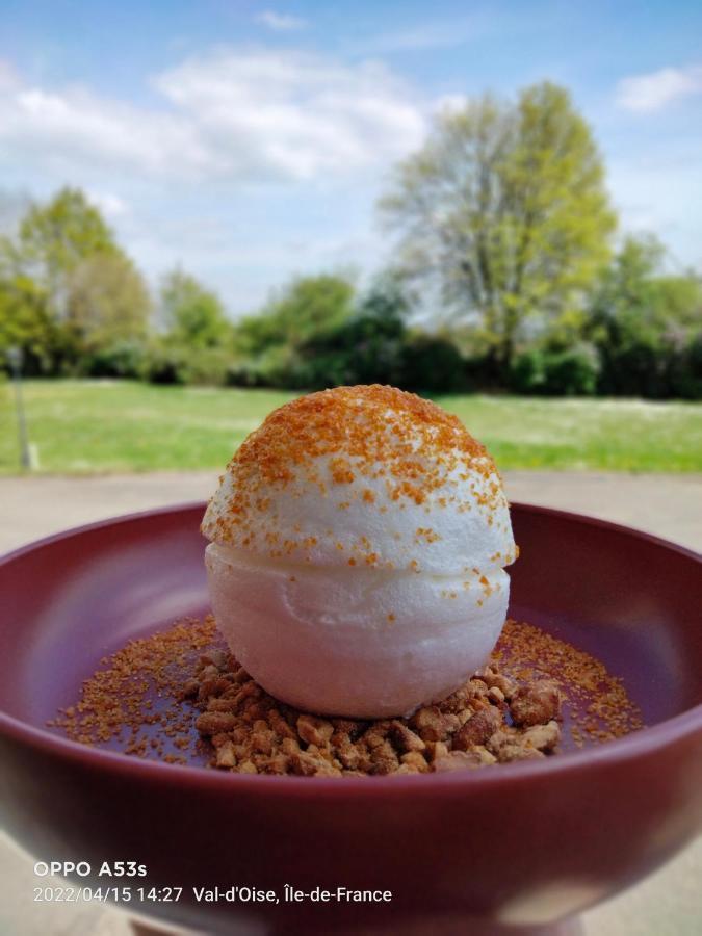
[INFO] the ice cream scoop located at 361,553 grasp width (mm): 68
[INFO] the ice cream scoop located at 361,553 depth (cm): 26.4
